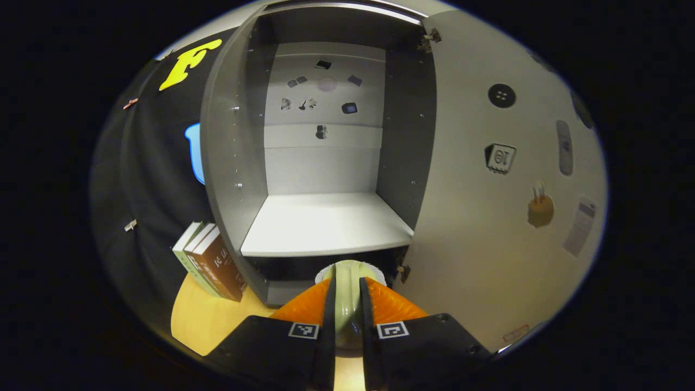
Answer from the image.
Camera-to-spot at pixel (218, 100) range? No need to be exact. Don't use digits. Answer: sixteen centimetres
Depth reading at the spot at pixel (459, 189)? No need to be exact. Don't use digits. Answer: twenty-one centimetres
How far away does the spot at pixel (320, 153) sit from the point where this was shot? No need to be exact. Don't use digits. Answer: fifty centimetres
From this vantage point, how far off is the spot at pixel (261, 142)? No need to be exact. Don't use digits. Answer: forty-two centimetres
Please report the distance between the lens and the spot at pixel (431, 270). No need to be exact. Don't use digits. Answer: twenty-six centimetres
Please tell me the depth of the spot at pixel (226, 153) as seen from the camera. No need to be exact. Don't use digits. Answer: twenty-two centimetres
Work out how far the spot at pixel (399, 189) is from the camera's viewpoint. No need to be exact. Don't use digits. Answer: forty-two centimetres
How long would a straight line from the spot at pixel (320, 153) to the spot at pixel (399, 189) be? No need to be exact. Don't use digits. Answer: twenty-six centimetres
